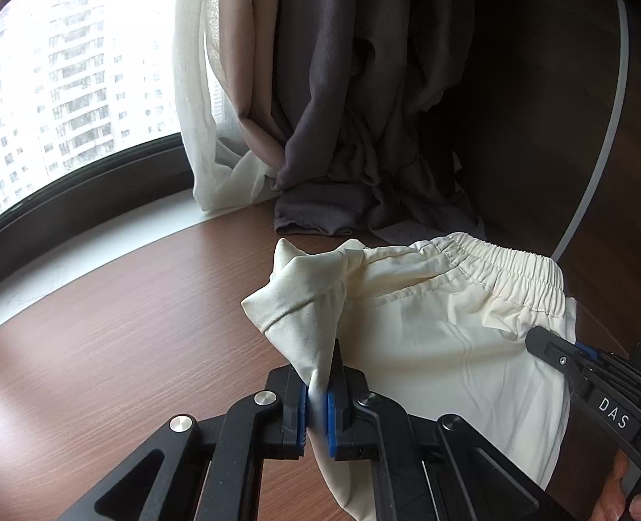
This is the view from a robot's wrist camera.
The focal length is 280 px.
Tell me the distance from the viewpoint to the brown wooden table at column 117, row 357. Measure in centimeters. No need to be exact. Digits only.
19
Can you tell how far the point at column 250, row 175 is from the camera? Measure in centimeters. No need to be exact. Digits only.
39
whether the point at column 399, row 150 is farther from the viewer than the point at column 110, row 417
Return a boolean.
True
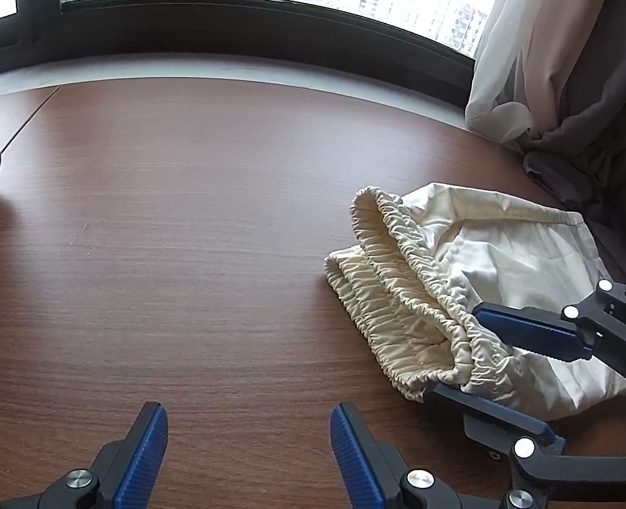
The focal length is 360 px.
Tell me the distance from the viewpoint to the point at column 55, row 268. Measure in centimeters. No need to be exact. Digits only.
16
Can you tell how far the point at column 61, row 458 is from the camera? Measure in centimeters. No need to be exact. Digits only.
10
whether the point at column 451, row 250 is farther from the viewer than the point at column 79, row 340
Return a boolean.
True
